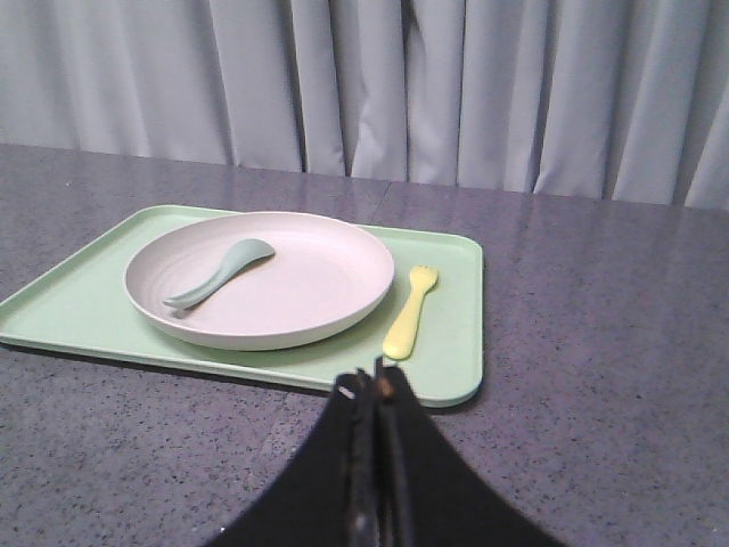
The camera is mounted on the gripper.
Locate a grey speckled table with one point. (592, 343)
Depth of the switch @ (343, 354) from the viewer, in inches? Not in frame
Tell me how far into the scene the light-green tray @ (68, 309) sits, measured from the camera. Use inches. 18.3
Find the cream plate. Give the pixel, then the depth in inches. (297, 286), 19.7 inches
